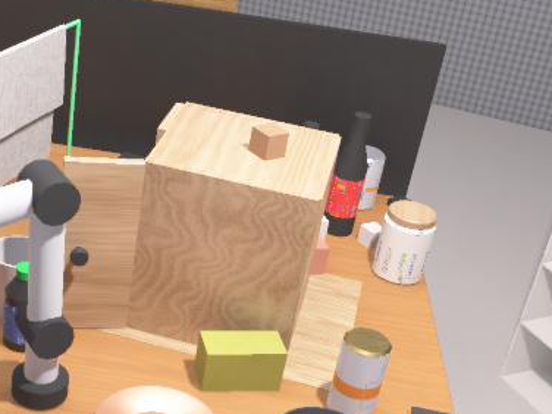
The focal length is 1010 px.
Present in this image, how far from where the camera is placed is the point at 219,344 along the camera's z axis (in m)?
1.414

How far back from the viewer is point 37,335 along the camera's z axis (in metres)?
1.256

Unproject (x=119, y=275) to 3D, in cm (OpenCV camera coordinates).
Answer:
(-22.8, 10.0, 146.8)

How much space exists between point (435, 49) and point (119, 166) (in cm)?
87.2

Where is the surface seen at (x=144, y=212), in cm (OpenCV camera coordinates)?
(-18.6, 0.7, 143.1)

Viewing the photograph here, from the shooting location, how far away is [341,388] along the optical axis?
1.400 metres

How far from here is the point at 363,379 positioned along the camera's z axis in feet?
4.532

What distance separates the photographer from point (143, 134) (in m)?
2.122

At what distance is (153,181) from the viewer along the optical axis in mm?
1408

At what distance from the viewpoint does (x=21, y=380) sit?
1310 millimetres

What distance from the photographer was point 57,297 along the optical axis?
1260mm

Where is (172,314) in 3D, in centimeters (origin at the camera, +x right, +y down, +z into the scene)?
(-15.3, 16.1, 149.8)

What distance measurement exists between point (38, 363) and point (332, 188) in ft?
2.458

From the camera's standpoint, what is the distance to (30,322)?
1.272 meters
